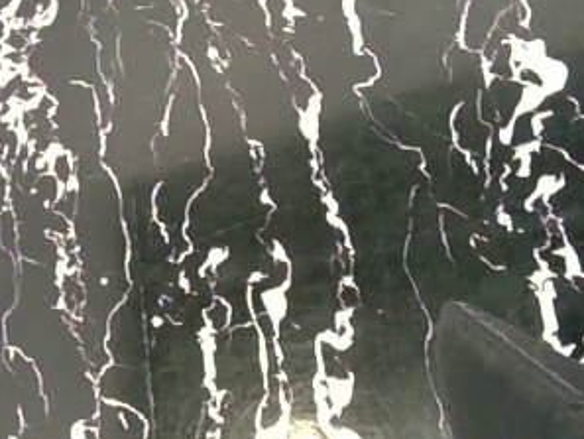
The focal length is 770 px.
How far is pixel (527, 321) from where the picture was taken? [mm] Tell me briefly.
Pixel (527, 321) has a depth from the camera of 393 millimetres.

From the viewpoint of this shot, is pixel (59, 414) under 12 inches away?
No.

